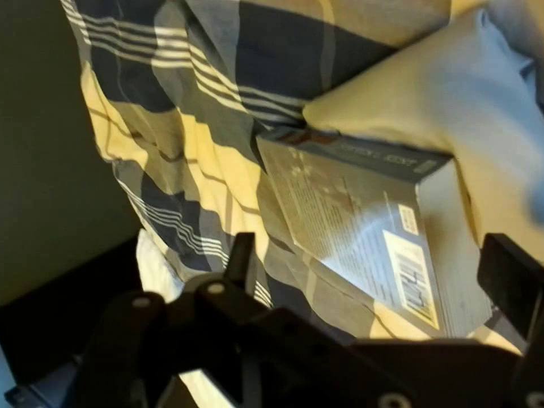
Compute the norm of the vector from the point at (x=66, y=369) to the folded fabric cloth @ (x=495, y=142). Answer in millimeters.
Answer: It comes to 2261 millimeters.
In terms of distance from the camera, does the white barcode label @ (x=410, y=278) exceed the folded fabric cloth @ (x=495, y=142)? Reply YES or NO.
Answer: YES.
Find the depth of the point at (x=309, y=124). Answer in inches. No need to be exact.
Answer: Maybe 12 inches.
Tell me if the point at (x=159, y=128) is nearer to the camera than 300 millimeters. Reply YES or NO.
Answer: NO.
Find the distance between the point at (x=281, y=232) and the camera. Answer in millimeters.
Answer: 411 millimeters or so.
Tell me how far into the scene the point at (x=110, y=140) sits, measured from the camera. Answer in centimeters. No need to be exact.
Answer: Depth: 67 centimeters.
